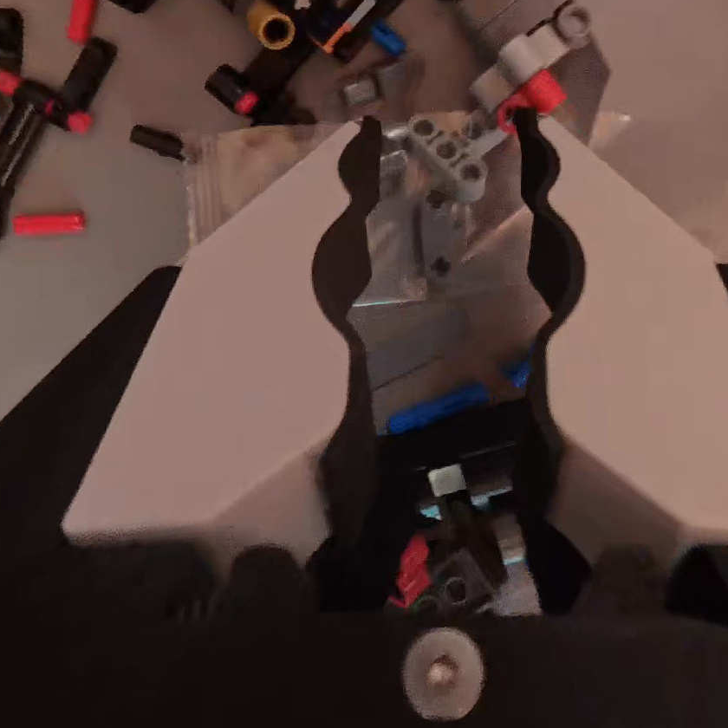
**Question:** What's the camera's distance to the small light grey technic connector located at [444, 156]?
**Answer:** 15.0 centimeters

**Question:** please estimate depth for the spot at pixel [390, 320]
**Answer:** 17.4 centimeters

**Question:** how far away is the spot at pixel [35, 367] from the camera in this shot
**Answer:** 18.6 centimeters

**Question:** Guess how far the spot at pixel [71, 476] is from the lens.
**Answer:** 7.5 centimeters

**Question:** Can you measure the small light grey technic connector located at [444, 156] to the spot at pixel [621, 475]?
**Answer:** 10.0 centimeters

